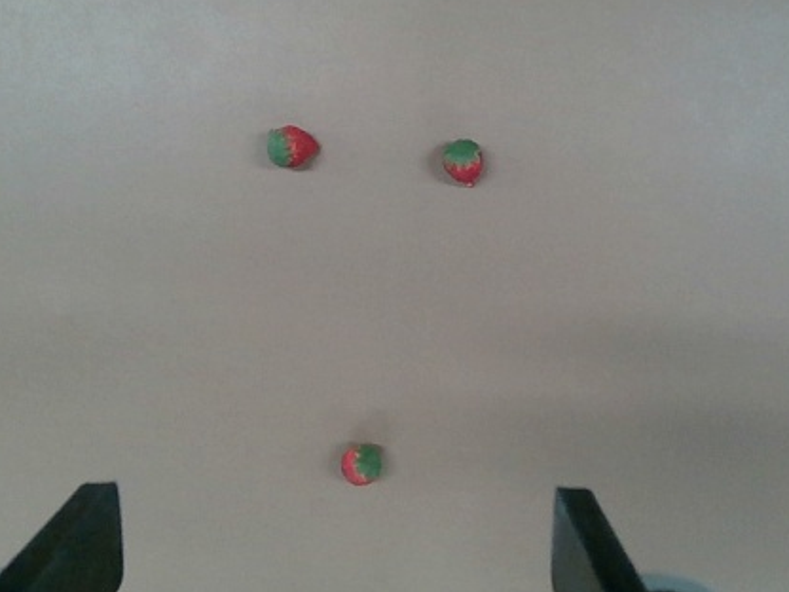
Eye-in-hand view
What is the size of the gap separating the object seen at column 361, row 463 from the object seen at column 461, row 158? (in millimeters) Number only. 225
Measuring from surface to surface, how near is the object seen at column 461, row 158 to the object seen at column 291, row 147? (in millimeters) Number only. 96
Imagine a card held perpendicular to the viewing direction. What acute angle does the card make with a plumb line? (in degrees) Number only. 78
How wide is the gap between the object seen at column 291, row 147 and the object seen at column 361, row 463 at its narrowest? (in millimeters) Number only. 229
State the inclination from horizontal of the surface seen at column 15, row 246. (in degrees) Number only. 0
